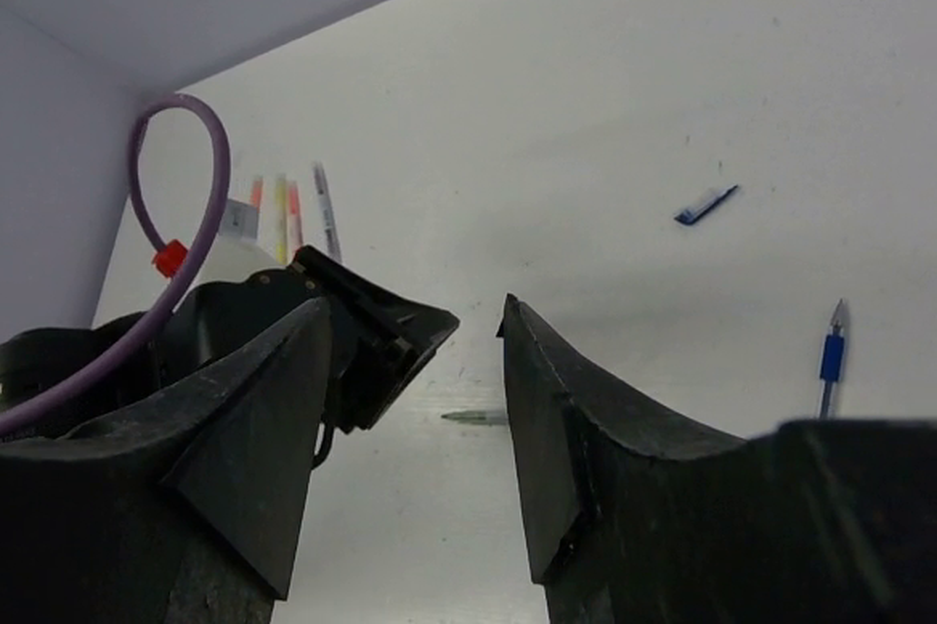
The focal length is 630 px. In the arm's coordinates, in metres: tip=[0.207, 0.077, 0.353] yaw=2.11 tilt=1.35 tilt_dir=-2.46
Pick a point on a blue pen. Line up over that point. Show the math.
Blue pen: pixel (831, 363)
Going straight down, the gripper lands at: (717, 452)
Offset right in the picture ≈ 0.078 m
Offset up in the picture ≈ 0.050 m
Picture right, in the arm's axes = (cos(yaw), sin(yaw)) = (cos(2.11), sin(2.11)) = (-0.513, 0.858)
Picture up, in the arm's axes = (-sin(yaw), cos(yaw)) = (-0.858, -0.513)
Move = offset right · picture right + offset up · picture up = 0.078 · (-0.513, 0.858) + 0.050 · (-0.858, -0.513) = (-0.083, 0.041) m
Goal = tip + move = (0.207, 0.077) + (-0.083, 0.041) = (0.124, 0.118) m
Distance to move = √((-0.083)² + 0.041²) = 0.093 m
Lined up before moving (within 0.02 m)? 0.093 ≥ 0.02, so no
